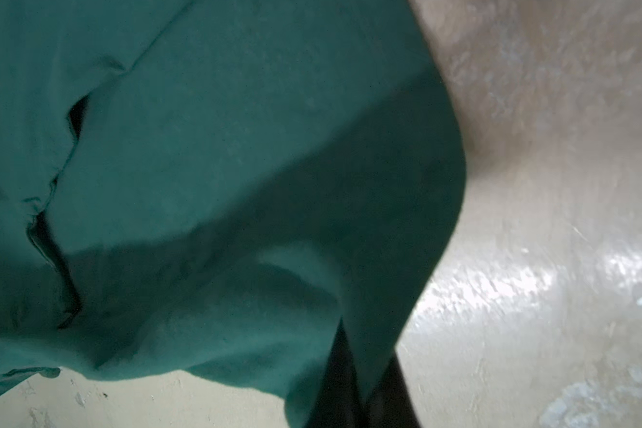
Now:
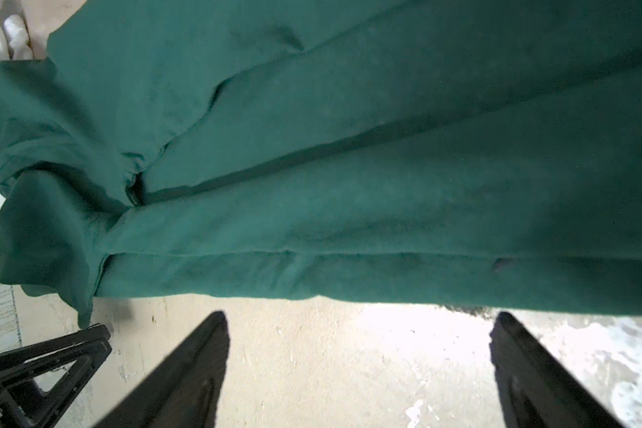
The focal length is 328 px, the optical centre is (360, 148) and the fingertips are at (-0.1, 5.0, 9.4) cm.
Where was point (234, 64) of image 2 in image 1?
[72, 94]
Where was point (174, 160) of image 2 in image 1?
[64, 191]
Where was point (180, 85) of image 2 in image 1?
[50, 126]
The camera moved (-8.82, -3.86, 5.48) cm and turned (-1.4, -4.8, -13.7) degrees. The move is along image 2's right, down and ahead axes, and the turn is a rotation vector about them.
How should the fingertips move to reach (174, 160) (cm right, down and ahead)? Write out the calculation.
Same point in image 1: (64, 191)
Lens distortion: small
Corrected for the turn = (64, 191) rotated by (1.4, 4.8, 13.7) degrees = (110, 117)
Disparity in x = 110 − 174 = -64 px
Pixels from centre = 110 − 360 = -250 px
Depth = (focal length × move right − pixels from centre × move ahead) ÷ disparity = (328 × (-8.82) − (-250) × 5.48) ÷ (-64) = (-2892.96 − (-1370)) ÷ (-64) = -1522.96 ÷ (-64) = 23.8 cm
Right of the camera = (x − centre x) × depth ÷ focal length = (174 − 360) × 23.8 ÷ 328 = -13.5 cm
Down from the camera = (y − centre y) × depth ÷ focal length = (160 − 148) × 23.8 ÷ 328 = 0.9 cm
From the fingertips = (right, down, depth) − fingertips = (-13.5, 0.9, 23.8) − (-0.1, 5.0, 9.4) = (-13.4, -4.1, 14.4) cm
Between the fingers? no
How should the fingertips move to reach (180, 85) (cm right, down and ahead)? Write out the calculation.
Same point in image 1: (50, 126)
Lens distortion: small
Corrected for the turn = (50, 126) rotated by (1.4, 4.8, 13.7) degrees = (111, 55)
Disparity in x = 111 − 180 = -69 px
Pixels from centre = 111 − 360 = -249 px
Depth = (focal length × move right − pixels from centre × move ahead) ÷ disparity = (328 × (-8.82) − (-249) × 5.48) ÷ (-69) = (-2892.96 − (-1364.52)) ÷ (-69) = -1528.44 ÷ (-69) = 22.2 cm
Right of the camera ≈ -12.2 cm
Down from the camera ≈ -4.0 cm
From the fingertips = (right, down, depth) − fingertips = (-12.2, -4.0, 22.2) − (-0.1, 5.0, 9.4) = (-12.1, -9.0, 12.8) cm
Between the fingers? no
